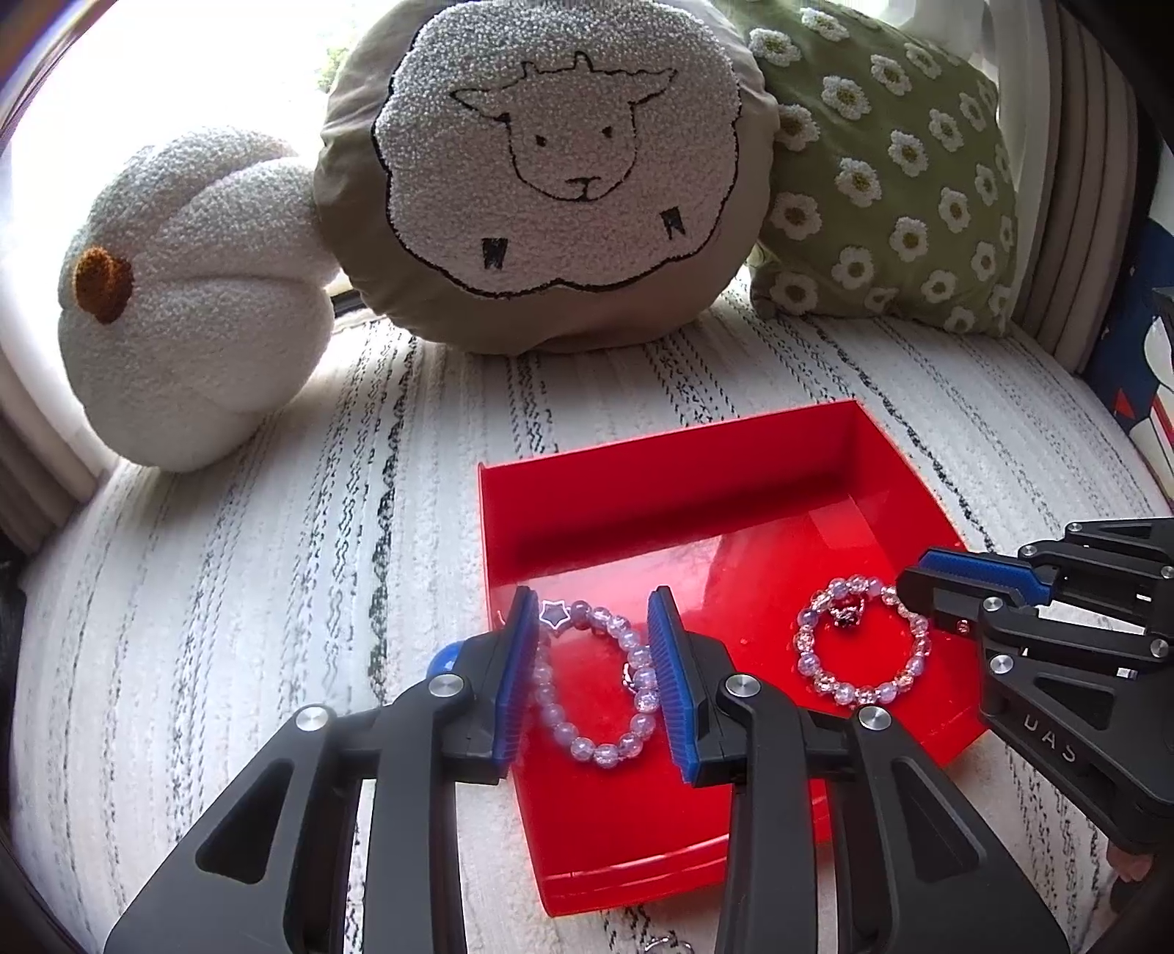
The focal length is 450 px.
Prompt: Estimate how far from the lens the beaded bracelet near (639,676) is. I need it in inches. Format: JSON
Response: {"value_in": 6.7}

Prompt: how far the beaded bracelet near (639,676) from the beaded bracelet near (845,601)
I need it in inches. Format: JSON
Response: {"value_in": 4.3}

